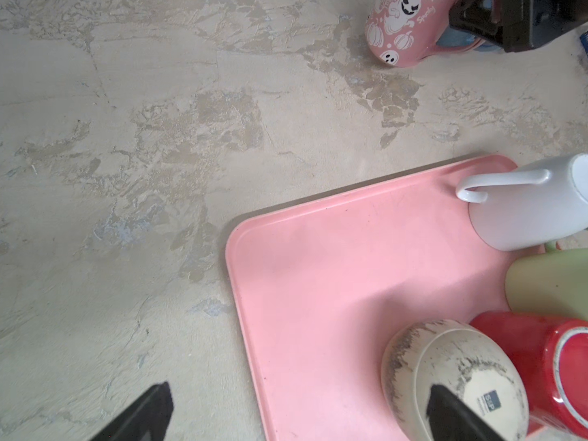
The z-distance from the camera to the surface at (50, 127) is 11.7 inches.
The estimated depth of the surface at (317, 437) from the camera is 9.8 inches.
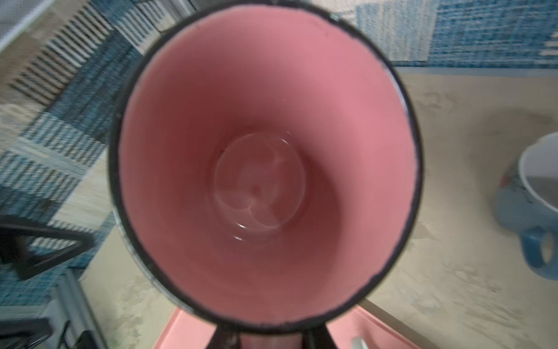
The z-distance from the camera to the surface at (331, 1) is 15.8 inches.
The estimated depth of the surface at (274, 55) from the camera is 2.8 inches.
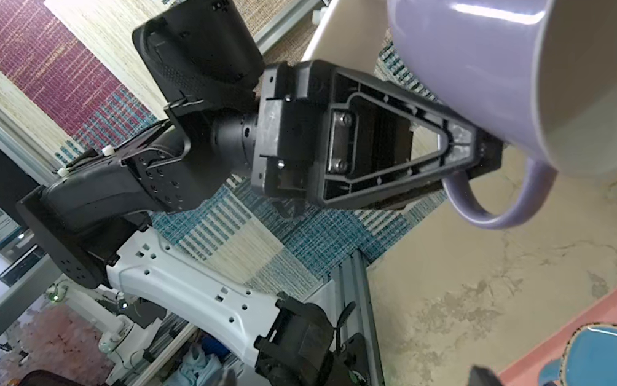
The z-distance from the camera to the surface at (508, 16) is 4.0 inches.
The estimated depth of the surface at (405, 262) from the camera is 26.1 inches.
